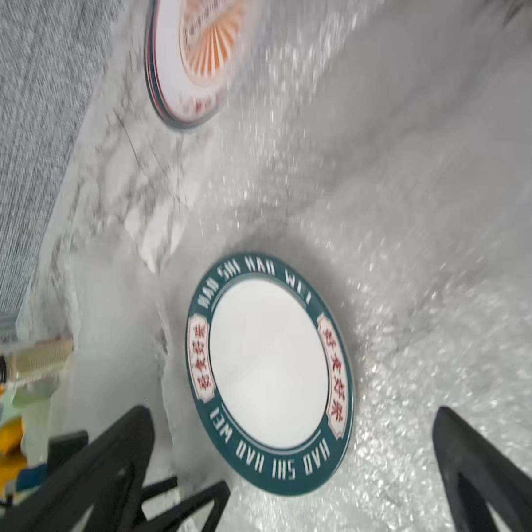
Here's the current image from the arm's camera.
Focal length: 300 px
1. What lateral correction lines the TCP up with the spread bubble wrap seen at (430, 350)?
(A) right 0.081 m
(B) left 0.081 m
A
2. So is the green-lettered plate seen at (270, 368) left of the fingers, or right of them?
(A) right
(B) left
B
